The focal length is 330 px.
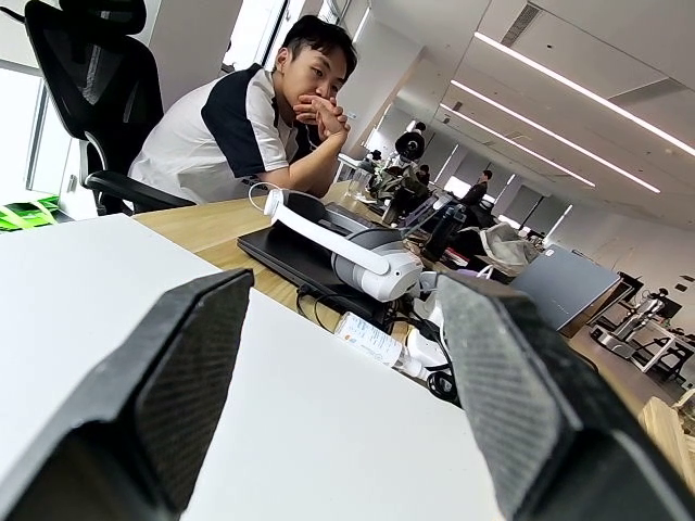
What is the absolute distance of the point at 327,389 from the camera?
1.085 ft

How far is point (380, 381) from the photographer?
1.256 feet

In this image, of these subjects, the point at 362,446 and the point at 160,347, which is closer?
the point at 160,347

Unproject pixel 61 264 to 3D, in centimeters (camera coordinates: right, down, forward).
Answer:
(-26.8, -0.4, 31.1)

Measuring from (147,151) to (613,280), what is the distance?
117.5cm

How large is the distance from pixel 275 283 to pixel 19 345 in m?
0.29

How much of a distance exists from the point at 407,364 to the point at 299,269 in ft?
0.70

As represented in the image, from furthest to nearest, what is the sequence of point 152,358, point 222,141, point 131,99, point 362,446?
point 131,99, point 222,141, point 362,446, point 152,358

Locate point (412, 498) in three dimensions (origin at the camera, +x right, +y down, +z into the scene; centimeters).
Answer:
(5.4, 18.6, 26.7)

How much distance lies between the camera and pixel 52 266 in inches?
11.94

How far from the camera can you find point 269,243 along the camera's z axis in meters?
0.55

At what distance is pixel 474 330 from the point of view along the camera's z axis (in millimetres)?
74

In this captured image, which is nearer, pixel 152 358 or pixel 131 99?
pixel 152 358

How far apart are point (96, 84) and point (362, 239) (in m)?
1.01

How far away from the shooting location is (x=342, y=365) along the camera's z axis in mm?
376

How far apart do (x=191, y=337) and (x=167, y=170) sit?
990 mm

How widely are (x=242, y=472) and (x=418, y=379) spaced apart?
0.27 metres

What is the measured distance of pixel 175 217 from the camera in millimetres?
527

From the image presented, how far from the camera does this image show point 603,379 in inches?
2.12

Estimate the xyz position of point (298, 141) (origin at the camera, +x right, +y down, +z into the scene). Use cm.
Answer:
(-14.7, -39.8, 102.8)

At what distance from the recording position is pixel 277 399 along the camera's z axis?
0.29 m

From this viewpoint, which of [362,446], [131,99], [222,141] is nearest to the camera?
[362,446]

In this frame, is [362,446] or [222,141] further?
[222,141]
